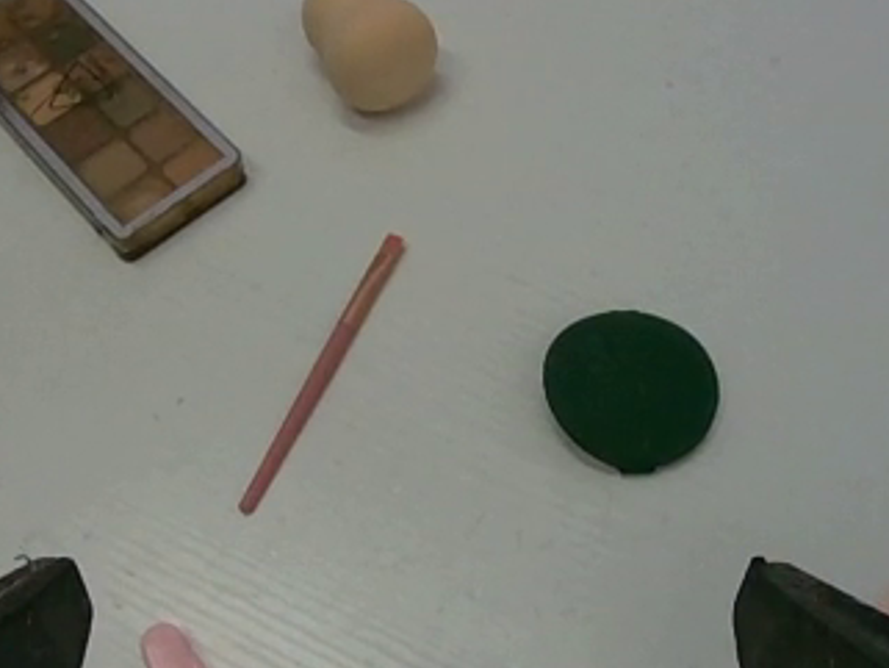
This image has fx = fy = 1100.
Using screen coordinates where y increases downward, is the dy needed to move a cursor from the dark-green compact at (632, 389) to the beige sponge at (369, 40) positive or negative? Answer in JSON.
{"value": "negative"}
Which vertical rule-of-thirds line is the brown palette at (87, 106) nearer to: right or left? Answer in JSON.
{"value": "left"}
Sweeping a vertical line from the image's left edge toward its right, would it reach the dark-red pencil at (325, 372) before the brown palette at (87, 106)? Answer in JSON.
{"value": "no"}
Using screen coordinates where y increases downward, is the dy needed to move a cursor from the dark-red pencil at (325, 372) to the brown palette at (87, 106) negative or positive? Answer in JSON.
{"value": "negative"}
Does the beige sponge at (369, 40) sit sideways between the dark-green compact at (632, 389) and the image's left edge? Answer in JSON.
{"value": "yes"}
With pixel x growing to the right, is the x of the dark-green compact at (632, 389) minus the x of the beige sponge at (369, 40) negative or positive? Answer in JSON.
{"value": "positive"}
